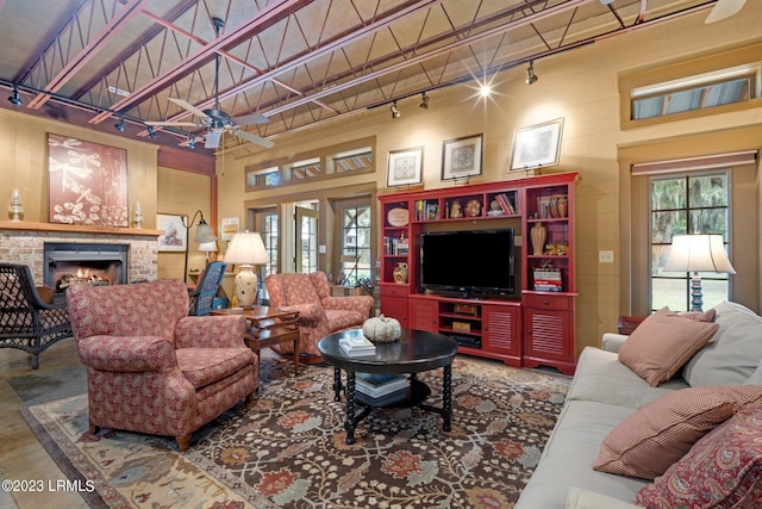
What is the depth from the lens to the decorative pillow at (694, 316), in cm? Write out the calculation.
Opposite edges: (677, 315), (716, 311)
Real span across the view ≈ 22.4 cm
Span in the image = √((716 - 677)² + (315 - 311)²) = 39 px
Focal length ≈ 360 px
Distance = focal length · real span / span in the image = 360 · 22.4 / 39 = 206.8 cm
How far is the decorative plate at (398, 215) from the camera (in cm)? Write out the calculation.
Opposite edges: (386, 217), (408, 217)
Real span across the view ≈ 29.3 cm
Span in the image = 408 - 386 = 22 px
Distance = focal length · real span / span in the image = 360 · 29.3 / 22 = 479.5 cm
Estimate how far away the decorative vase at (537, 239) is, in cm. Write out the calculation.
Opposite edges: (538, 222), (538, 255)
Real span across the view ≈ 35.0 cm
Span in the image = 255 - 222 = 33 px
Distance = focal length · real span / span in the image = 360 · 35.0 / 33 = 381.8 cm
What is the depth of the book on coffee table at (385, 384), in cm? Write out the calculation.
Opposite edges: (355, 384), (409, 386)
Real span across the view ≈ 37.3 cm
Span in the image = √((409 - 355)² + (386 - 384)²) = 54 px
Distance = focal length · real span / span in the image = 360 · 37.3 / 54 = 248.7 cm
